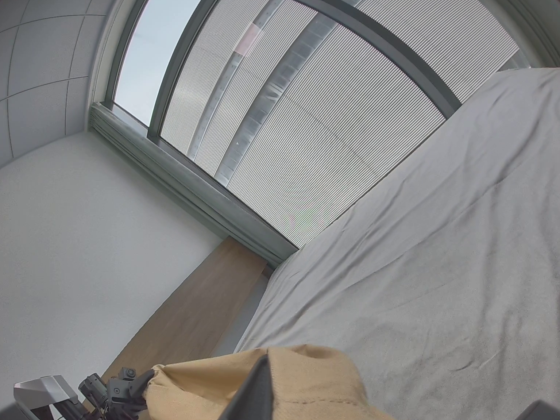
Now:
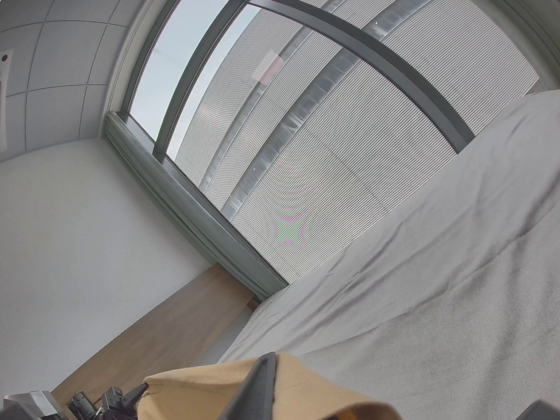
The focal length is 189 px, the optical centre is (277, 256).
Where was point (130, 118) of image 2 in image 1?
[115, 106]
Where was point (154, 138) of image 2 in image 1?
[145, 123]
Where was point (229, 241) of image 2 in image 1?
[240, 213]
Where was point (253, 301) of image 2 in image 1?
[267, 269]
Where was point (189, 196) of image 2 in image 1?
[193, 174]
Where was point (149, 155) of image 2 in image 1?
[146, 140]
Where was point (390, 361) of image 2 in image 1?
[419, 271]
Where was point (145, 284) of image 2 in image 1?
[165, 265]
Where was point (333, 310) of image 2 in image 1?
[359, 253]
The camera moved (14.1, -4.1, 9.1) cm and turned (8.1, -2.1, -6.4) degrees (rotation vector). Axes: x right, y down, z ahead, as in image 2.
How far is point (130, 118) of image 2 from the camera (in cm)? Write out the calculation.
Match in image 1: (115, 106)
Lens distortion: too large to triangulate
Depth ≈ 145.3 cm
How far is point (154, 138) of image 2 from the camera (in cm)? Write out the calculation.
Match in image 1: (145, 123)
Lens distortion: too large to triangulate
Depth ≈ 145.0 cm
